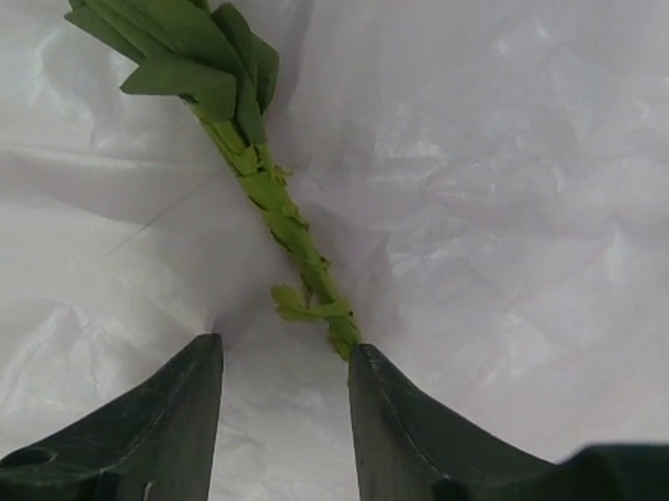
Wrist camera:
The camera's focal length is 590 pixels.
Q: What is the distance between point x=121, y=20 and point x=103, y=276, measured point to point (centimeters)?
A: ~5.7 cm
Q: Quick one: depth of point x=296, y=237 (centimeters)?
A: ~13.8 cm
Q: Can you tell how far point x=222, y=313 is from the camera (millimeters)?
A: ~144 mm
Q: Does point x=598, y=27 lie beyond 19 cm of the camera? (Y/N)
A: N
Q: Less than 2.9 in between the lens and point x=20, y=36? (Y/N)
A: N
